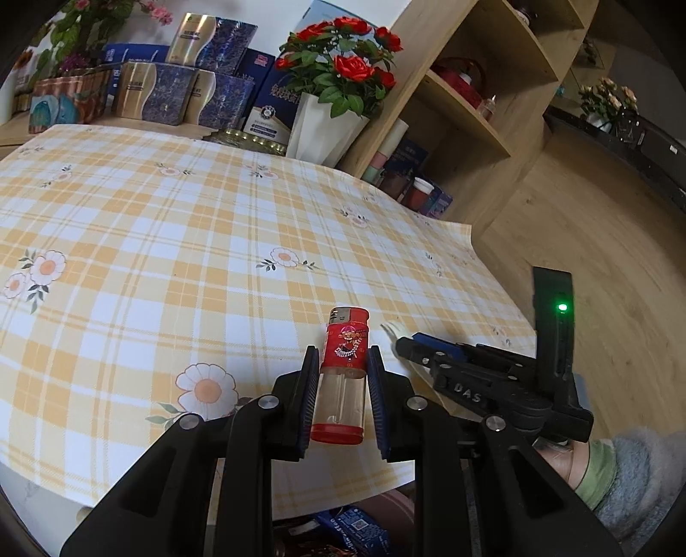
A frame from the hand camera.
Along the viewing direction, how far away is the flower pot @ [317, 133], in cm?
Looks like 52.2 cm.

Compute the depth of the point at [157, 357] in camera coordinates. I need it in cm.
13.3 cm, roughly.

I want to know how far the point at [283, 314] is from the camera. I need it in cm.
Close to 21.6 cm.

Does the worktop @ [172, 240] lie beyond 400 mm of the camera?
No

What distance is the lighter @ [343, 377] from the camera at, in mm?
The camera is 114 mm from the lighter @ [343, 377].

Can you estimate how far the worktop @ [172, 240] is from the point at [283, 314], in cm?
Around 12.7 cm.

